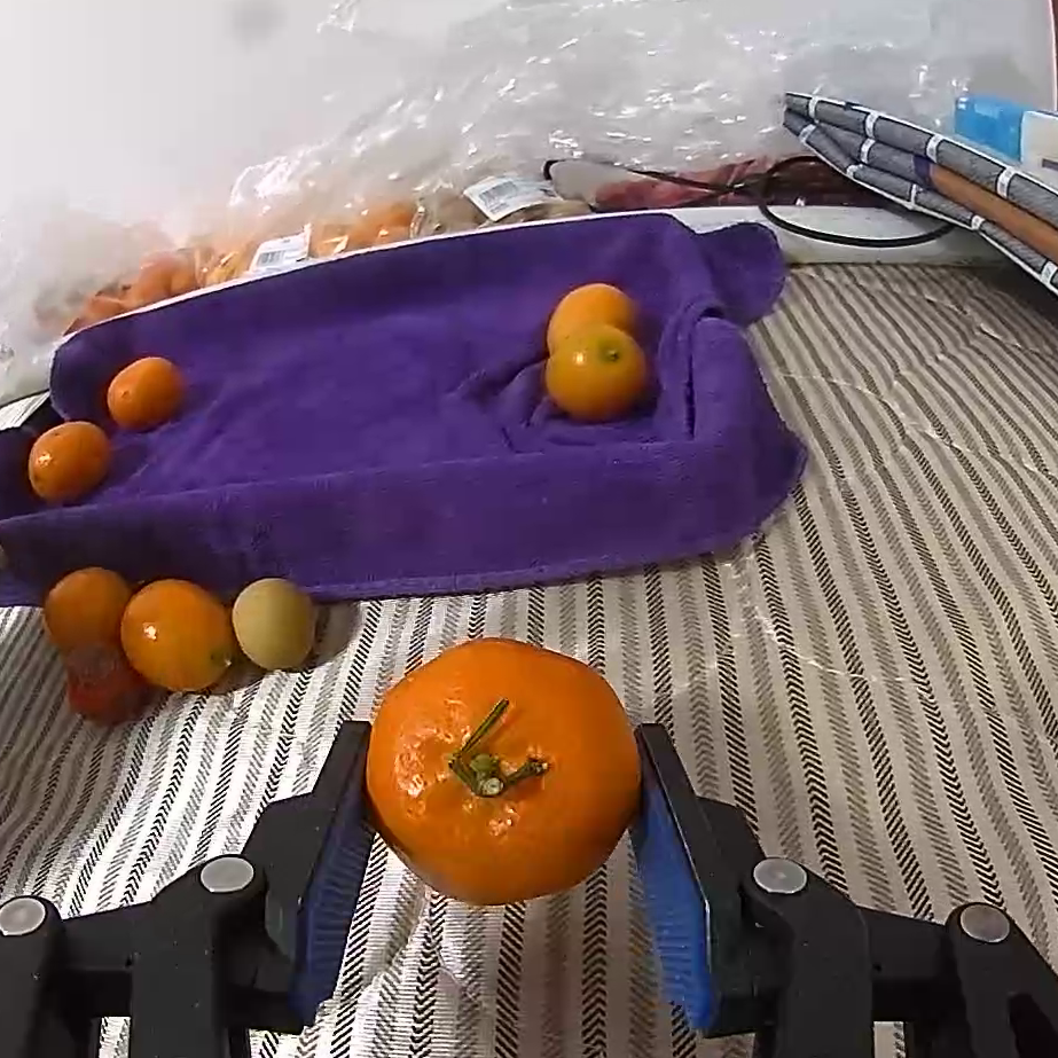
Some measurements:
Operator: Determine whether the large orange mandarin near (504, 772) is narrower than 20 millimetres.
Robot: no
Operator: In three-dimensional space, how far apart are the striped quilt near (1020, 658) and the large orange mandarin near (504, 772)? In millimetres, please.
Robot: about 139 millimetres
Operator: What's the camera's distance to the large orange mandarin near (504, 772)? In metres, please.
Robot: about 0.094 metres
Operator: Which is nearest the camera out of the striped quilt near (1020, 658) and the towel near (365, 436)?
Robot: the striped quilt
